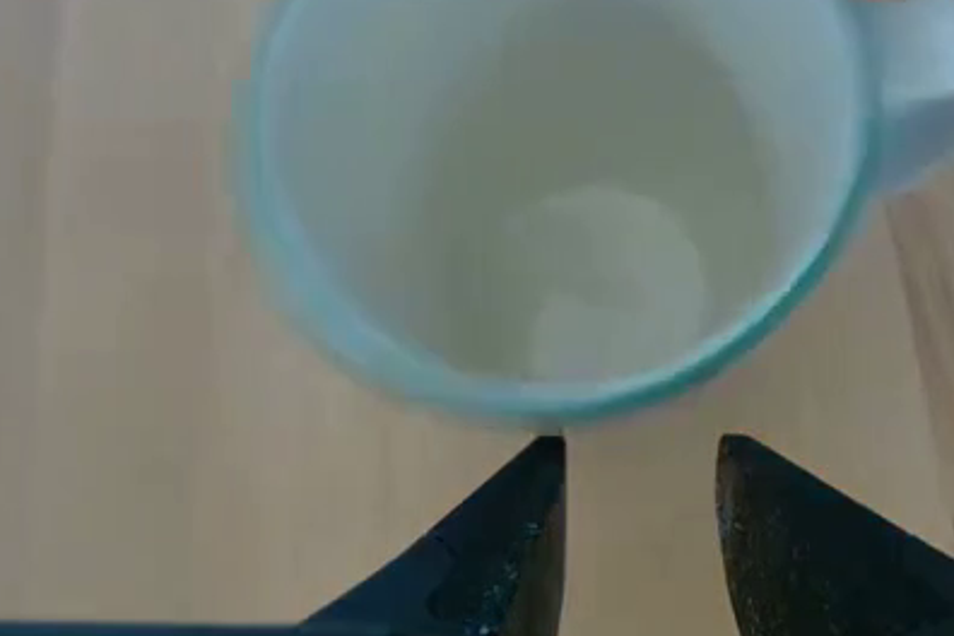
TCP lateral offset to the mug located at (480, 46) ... Left 0.9 inches
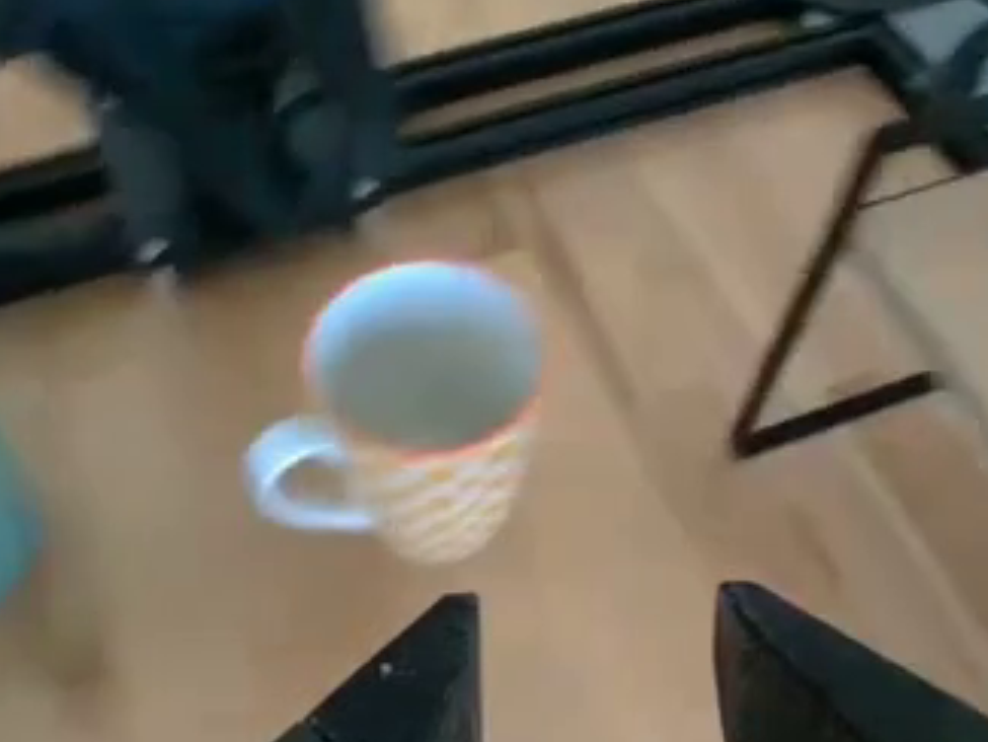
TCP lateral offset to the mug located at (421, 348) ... Left 1.4 inches
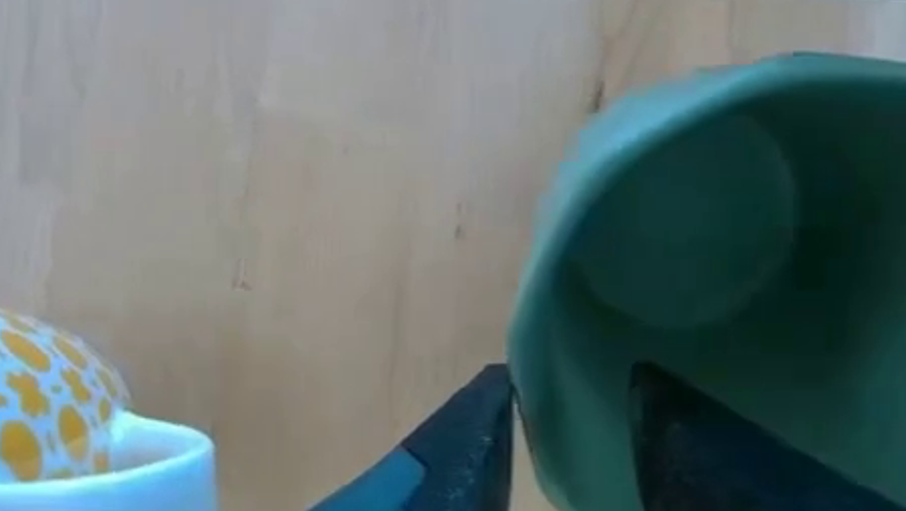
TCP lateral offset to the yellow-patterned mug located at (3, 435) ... Left 3.6 inches
